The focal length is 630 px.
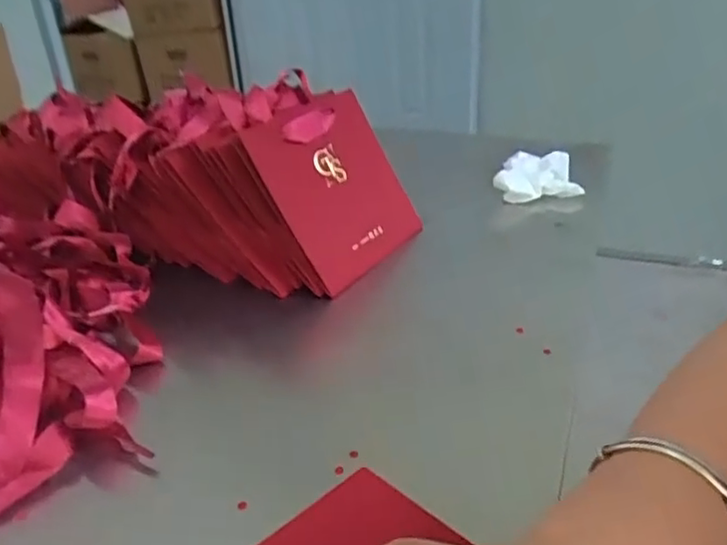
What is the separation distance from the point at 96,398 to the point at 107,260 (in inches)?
7.01

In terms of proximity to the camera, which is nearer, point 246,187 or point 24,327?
point 24,327

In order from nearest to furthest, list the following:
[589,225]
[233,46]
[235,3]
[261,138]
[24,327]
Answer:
[24,327]
[261,138]
[589,225]
[235,3]
[233,46]

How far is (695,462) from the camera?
0.738 ft

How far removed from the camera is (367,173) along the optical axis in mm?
545

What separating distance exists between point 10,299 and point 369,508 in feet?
0.836

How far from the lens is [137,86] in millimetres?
2379

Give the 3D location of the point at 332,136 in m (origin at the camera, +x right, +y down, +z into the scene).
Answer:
(-0.026, -0.112, 0.516)

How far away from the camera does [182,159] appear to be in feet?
1.577

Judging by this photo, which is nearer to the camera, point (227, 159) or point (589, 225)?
point (227, 159)

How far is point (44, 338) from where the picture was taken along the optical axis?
366 mm

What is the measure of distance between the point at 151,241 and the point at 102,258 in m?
0.051

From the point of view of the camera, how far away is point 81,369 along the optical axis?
1.160ft

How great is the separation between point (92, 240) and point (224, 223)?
109 mm

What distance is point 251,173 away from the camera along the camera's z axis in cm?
46.3

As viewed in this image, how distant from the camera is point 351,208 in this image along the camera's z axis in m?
0.522

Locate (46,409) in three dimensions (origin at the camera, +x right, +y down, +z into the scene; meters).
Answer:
(-0.185, 0.080, 0.366)

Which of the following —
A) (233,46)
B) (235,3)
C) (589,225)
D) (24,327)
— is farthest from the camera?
(233,46)

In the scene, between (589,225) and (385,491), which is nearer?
(385,491)

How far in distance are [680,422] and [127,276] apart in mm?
403

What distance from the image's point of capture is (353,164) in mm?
540

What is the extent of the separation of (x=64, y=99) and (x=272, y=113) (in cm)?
28.4

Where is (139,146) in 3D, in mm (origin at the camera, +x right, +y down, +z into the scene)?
(-182, -102, 512)
